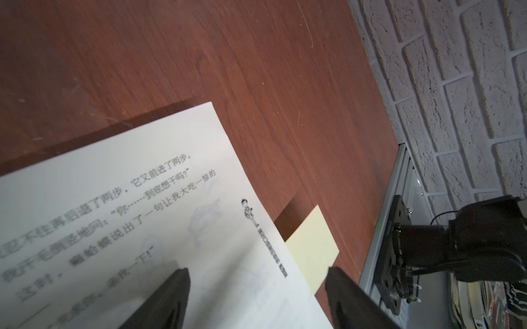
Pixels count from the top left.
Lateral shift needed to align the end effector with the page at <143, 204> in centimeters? 6.2 centimeters to the left.
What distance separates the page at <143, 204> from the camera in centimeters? About 9.7 centimeters.
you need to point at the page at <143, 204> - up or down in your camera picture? Up.
